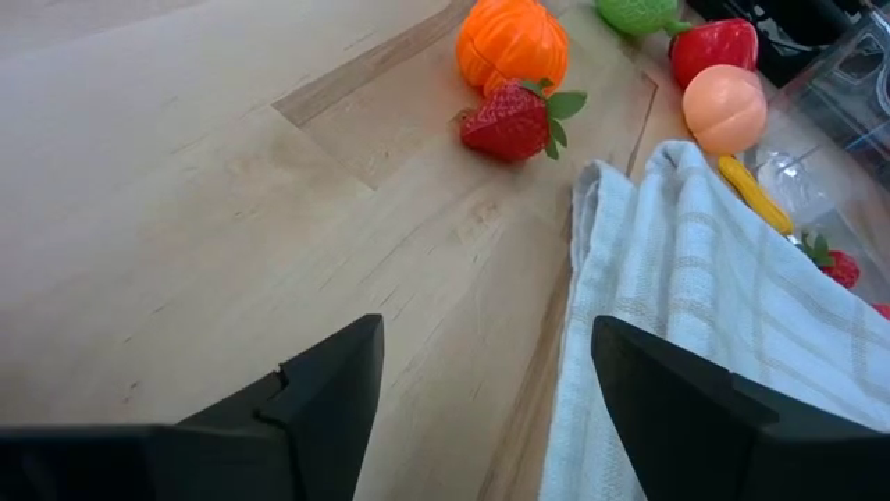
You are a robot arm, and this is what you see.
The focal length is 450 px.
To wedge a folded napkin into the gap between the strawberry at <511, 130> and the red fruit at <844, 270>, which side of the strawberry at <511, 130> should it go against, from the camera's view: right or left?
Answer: right
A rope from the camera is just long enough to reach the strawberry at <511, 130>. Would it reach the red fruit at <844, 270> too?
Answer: no
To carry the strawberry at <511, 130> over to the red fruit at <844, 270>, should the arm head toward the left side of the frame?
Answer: no
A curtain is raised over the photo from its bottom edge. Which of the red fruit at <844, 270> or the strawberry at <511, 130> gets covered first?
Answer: the red fruit
